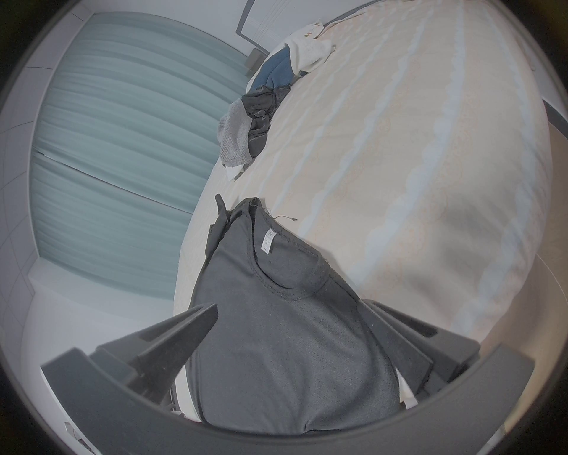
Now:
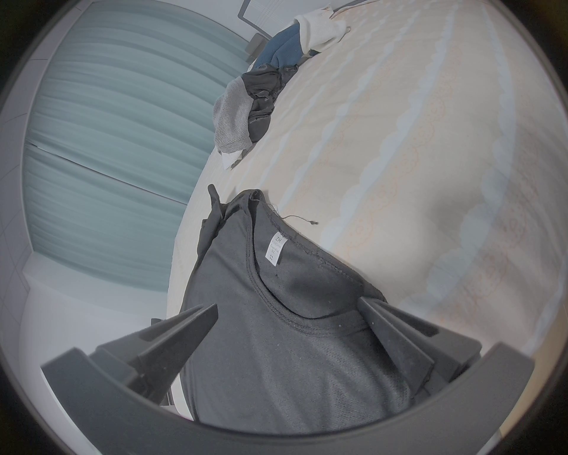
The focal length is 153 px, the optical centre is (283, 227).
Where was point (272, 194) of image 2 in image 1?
[267, 201]
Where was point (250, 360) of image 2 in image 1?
[248, 333]
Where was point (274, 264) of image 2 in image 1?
[267, 253]
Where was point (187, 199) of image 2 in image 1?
[190, 207]
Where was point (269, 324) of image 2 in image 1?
[263, 299]
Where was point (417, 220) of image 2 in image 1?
[358, 211]
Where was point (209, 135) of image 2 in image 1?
[212, 147]
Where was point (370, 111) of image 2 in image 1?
[337, 133]
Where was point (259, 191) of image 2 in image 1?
[257, 199]
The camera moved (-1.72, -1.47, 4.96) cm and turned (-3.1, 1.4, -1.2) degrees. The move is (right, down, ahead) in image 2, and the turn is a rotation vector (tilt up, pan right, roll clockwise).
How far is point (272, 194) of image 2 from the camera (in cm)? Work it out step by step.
Match in image 1: (267, 201)
Lens distortion: small
Corrected for the turn = (267, 201) rotated by (3.1, -1.4, 1.2) degrees = (264, 192)
Parallax in x = 264 - 272 = -8 px, too small to triangulate
Depth ≈ 19.3 cm
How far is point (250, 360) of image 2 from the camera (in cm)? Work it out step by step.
Match in image 1: (248, 333)
Lens distortion: too large to triangulate
Depth ≈ 13.3 cm
